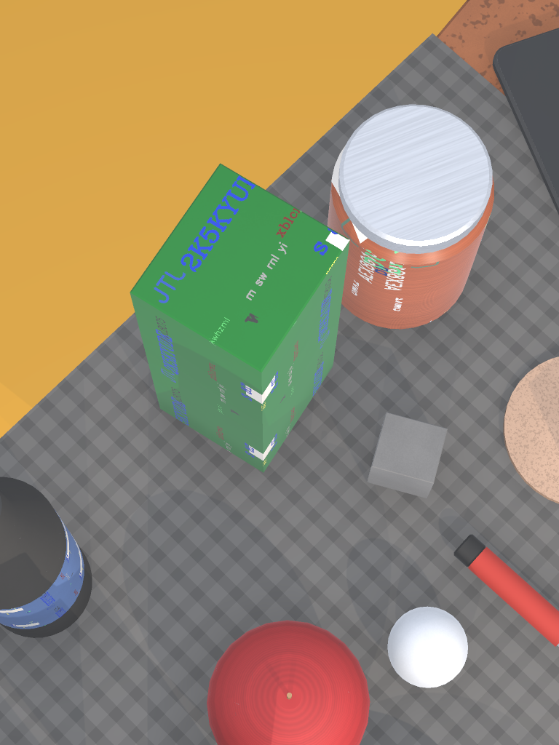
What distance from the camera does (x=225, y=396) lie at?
77.3 cm

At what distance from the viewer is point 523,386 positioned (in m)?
0.898

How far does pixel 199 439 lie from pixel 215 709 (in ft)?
0.545

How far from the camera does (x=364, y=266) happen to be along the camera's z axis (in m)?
0.827

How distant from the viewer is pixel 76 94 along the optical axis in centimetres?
179.4

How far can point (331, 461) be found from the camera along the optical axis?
2.917 feet

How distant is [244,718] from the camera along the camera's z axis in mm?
779

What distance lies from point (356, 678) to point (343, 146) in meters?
0.327

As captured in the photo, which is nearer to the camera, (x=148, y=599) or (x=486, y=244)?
(x=148, y=599)

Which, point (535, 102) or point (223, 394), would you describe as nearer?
point (223, 394)

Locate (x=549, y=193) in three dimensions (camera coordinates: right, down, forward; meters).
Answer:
(0.161, -0.107, 0.934)

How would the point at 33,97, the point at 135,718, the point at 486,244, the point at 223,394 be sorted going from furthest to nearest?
1. the point at 33,97
2. the point at 486,244
3. the point at 135,718
4. the point at 223,394

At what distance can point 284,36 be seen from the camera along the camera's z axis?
5.958 feet

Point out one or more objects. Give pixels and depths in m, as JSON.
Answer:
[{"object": "box", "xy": [242, 315], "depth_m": 0.699}, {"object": "jar", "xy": [410, 213], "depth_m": 0.789}]

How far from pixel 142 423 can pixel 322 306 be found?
0.190m

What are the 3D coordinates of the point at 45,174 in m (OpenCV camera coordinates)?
(-0.264, -0.223, 1.766)

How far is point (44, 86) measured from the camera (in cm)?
179.6

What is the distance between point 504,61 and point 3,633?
1.474ft
